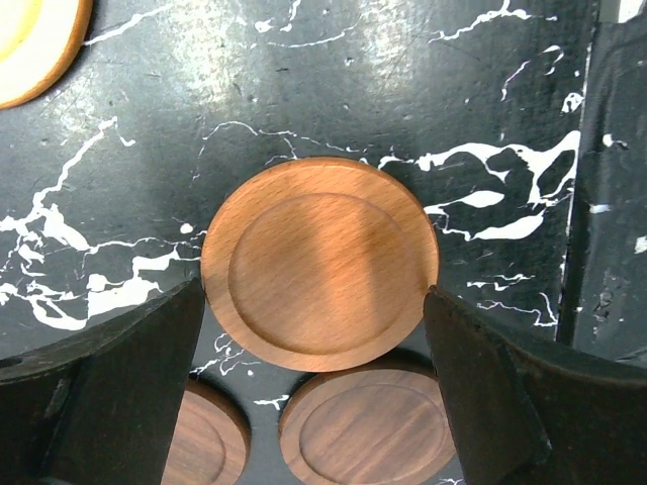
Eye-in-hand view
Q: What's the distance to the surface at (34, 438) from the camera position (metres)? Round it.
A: 0.06 m
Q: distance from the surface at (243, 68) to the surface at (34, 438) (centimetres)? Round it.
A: 11 cm
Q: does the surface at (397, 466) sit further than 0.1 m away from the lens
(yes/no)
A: yes
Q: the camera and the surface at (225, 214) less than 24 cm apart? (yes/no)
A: yes
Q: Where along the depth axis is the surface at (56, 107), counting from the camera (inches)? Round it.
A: 5 in
